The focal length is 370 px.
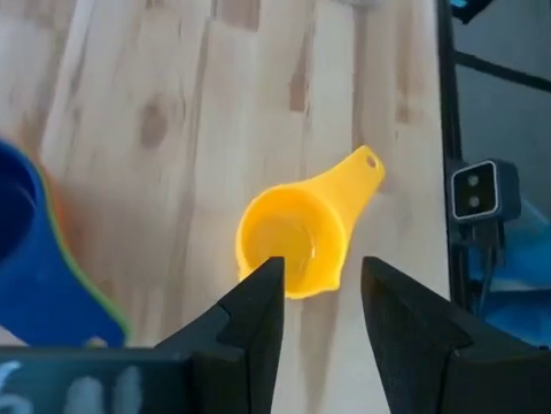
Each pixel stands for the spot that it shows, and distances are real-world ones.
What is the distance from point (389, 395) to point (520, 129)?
1860 millimetres

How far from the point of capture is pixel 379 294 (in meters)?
0.088

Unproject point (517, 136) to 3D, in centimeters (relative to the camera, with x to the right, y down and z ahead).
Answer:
(104.8, -30.6, 155.2)

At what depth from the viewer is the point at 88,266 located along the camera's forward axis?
238 millimetres

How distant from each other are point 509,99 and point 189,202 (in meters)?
1.786

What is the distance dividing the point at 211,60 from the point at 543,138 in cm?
182.5

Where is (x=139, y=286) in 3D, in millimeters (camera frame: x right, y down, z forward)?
(-87, 52, 243)

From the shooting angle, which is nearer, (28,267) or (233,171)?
(28,267)

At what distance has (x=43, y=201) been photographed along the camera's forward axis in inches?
7.21

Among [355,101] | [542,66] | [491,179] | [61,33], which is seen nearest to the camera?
[61,33]

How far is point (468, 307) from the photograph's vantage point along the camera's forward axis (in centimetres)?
30.8

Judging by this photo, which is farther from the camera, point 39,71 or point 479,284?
point 479,284

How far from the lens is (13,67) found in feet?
0.826

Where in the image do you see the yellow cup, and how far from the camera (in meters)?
(294, 239), 0.270 meters

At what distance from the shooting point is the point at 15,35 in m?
0.257

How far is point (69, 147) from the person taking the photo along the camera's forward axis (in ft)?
0.822

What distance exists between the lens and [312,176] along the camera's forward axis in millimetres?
298

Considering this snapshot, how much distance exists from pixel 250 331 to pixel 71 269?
151 millimetres
